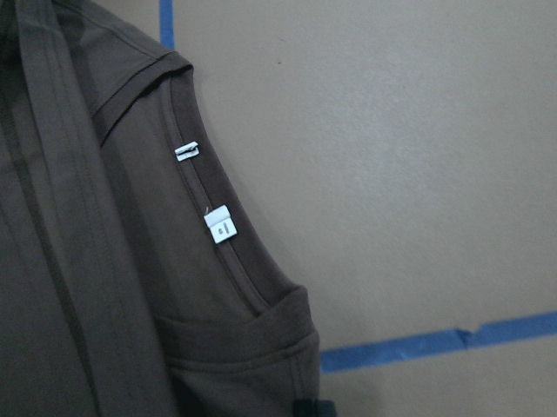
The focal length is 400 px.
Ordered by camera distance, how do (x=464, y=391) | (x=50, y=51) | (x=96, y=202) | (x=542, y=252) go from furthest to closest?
(x=50, y=51) → (x=96, y=202) → (x=542, y=252) → (x=464, y=391)

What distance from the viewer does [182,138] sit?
9.26 inches

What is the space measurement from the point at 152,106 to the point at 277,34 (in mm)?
98

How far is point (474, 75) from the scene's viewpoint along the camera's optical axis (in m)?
0.245

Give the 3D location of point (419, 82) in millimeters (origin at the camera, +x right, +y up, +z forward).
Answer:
(86, 76, 246)

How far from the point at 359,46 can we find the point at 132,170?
164mm

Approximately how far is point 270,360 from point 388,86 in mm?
174

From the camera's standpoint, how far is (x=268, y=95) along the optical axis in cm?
25.2

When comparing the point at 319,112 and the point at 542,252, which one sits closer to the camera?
the point at 542,252

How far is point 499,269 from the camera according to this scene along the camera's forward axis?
19.2 centimetres

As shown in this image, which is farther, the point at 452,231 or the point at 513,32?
the point at 513,32

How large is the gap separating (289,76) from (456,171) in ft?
0.384

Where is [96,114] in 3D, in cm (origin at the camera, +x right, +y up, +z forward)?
(-11.3, 5.7, 24.8)

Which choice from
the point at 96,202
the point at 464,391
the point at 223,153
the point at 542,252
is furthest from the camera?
the point at 223,153

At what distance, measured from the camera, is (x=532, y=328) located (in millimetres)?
180

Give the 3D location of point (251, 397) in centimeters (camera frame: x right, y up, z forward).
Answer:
(-1.2, -8.1, 17.1)

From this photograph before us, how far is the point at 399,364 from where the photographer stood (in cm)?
17.8

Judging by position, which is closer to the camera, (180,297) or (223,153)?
(180,297)

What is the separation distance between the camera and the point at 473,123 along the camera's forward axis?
0.230 m

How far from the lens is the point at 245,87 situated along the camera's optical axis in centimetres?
25.7

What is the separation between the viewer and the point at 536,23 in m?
0.260

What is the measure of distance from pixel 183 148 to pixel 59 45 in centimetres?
11.6

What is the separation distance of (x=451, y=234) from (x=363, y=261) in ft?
0.153
